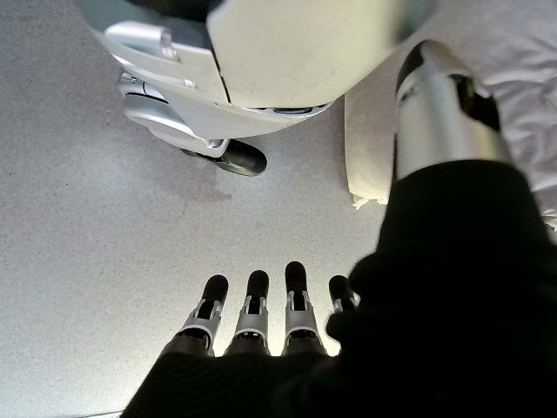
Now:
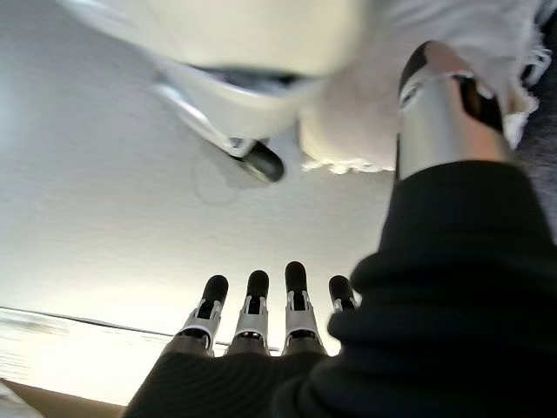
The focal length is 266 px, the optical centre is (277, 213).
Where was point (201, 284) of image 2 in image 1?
hidden
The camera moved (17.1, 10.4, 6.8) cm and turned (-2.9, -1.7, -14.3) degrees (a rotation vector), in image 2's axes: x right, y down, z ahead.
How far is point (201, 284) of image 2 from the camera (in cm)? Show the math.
Same point in image 1: hidden, so can't triangulate
Depth by eye ≈ 59.3 cm
